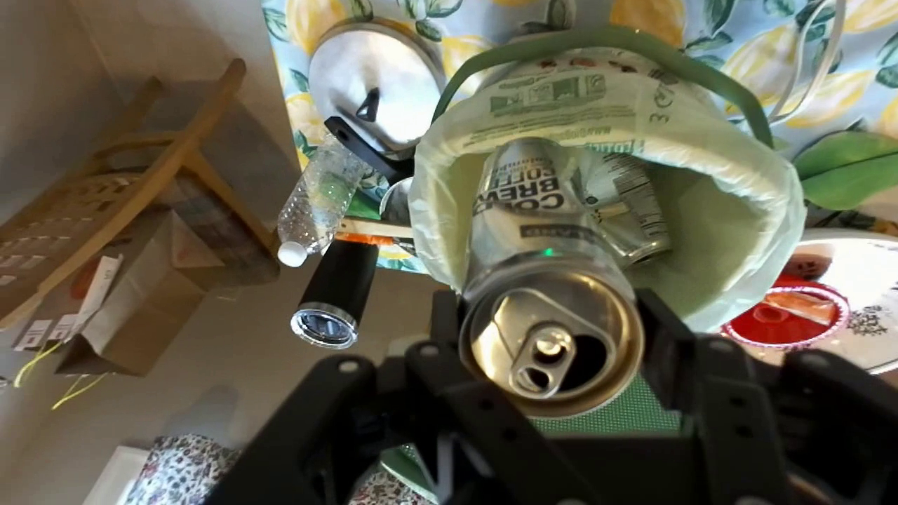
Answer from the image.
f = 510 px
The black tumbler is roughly eight centimetres across.
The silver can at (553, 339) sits fourteen centimetres from the camera.
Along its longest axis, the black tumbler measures fifteen centimetres.
